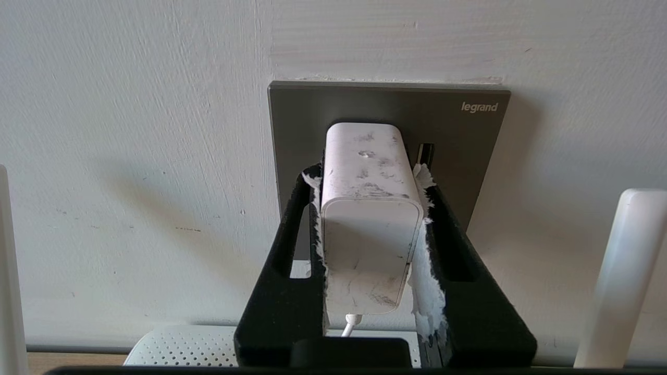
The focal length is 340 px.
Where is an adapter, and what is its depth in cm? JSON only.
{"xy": [367, 224], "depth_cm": 10.0}
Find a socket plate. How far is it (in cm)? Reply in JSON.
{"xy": [469, 150], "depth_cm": 14.4}
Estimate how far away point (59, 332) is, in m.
0.238
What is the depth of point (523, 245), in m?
0.185
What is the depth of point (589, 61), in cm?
13.0
